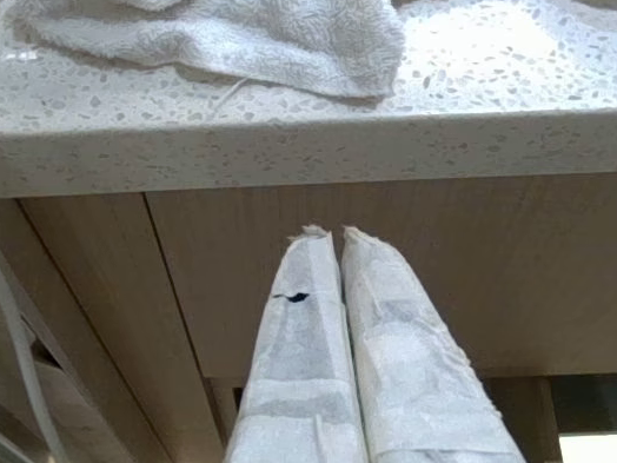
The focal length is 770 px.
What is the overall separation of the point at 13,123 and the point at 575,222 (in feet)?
0.89

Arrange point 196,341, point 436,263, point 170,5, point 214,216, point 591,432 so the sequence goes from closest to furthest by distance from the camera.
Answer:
point 170,5 → point 214,216 → point 436,263 → point 196,341 → point 591,432

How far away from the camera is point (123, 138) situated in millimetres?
262

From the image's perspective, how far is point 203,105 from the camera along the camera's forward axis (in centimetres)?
26.0

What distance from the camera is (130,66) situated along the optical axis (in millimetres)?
266

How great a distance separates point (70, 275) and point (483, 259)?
0.23 m

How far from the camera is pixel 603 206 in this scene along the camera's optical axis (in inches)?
14.91

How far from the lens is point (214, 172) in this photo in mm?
285

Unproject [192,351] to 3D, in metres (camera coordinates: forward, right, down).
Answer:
(0.515, -0.082, 0.084)

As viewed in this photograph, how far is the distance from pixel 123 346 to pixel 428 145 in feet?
0.96

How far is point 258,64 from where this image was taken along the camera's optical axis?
0.26 m

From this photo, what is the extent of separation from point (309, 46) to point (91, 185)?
0.10 metres

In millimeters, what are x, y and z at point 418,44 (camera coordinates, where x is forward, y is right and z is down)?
(273, 37, -65)

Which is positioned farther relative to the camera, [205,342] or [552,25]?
[205,342]

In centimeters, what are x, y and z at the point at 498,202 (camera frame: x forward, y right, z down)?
(37.2, 9.0, -1.3)

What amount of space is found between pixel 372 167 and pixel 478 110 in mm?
45

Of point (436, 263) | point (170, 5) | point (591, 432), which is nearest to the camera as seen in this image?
point (170, 5)

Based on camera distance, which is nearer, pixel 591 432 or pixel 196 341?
pixel 196 341

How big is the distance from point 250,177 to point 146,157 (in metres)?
0.04

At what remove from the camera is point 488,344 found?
21.11 inches

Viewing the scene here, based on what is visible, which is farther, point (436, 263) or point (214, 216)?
point (436, 263)

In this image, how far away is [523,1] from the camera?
0.29 metres

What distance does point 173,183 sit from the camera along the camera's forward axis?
0.949ft
